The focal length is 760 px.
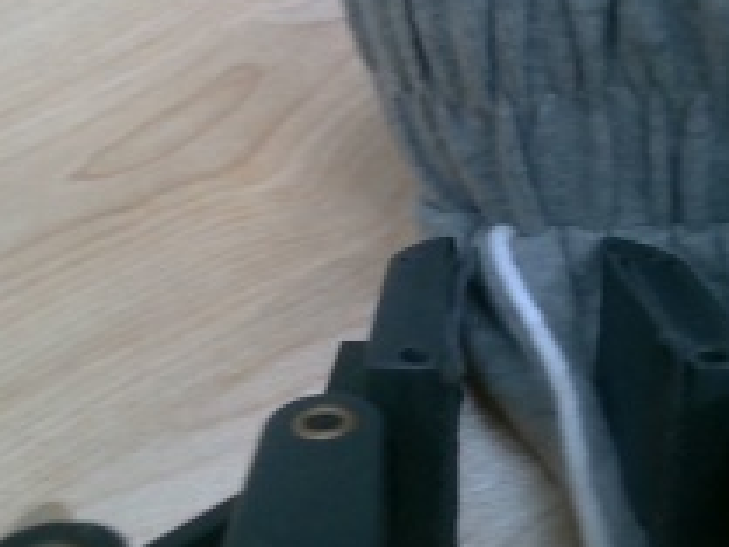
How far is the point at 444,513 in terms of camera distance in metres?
0.07

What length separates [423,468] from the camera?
2.87 inches

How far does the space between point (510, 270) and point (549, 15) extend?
0.101ft

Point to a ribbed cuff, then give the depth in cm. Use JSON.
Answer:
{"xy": [688, 54], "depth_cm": 8.4}

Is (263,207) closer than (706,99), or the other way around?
(706,99)

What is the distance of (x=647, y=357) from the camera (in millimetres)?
77

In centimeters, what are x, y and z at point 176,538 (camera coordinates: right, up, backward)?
(-1.6, -2.3, -7.0)

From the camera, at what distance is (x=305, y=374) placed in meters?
0.11

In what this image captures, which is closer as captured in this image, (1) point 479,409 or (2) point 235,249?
(1) point 479,409

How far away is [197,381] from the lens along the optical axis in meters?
0.11

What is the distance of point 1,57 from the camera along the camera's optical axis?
14.6 centimetres

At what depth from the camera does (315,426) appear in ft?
0.23

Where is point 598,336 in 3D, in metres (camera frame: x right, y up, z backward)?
(0.029, -0.008, -0.092)

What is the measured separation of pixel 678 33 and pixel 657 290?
2.9 cm

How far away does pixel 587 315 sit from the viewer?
94mm

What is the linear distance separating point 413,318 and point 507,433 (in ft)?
0.08

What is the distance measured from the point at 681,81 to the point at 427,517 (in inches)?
2.36

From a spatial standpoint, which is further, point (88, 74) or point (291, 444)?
point (88, 74)
